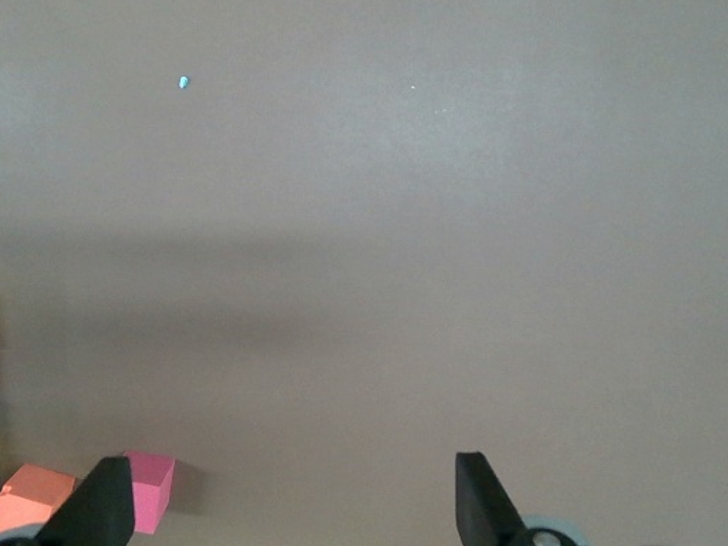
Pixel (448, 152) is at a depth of 59.8cm.
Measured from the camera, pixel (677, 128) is 60.4cm away.
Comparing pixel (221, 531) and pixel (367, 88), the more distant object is pixel (221, 531).
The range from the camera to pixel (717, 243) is 63.0cm.
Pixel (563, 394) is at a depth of 65.5cm.
